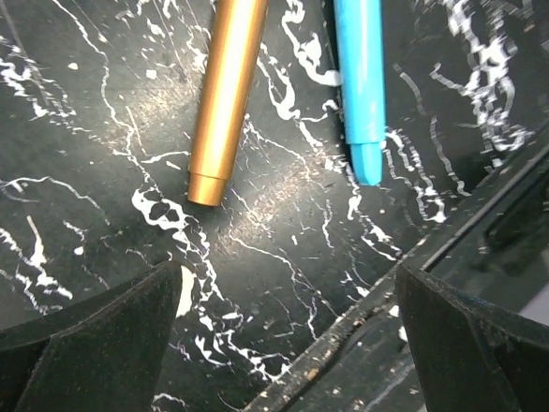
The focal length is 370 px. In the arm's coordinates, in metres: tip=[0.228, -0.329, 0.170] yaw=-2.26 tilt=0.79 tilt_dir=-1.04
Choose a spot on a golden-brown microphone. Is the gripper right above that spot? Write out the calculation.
Golden-brown microphone: pixel (238, 25)
Where the gripper would land: (227, 223)
Error right in the image: about 0.004 m
Error up in the image: about 0.135 m
Image right, in the arm's axes = (cos(yaw), sin(yaw)) = (cos(-2.26), sin(-2.26)) = (-0.636, -0.772)
Image up, in the arm's axes = (-sin(yaw), cos(yaw)) = (0.772, -0.636)
Move = error right * image right + error up * image up = 0.004 * (-0.636, -0.772) + 0.135 * (0.772, -0.636) = (0.102, -0.089) m
New position = tip + move = (0.228, -0.329) + (0.102, -0.089) = (0.330, -0.418) m
Length of the move = sqrt(0.102^2 + (-0.089)^2) = 0.135 m
Lined up (within 0.02 m)? 0.135 >= 0.02, so no
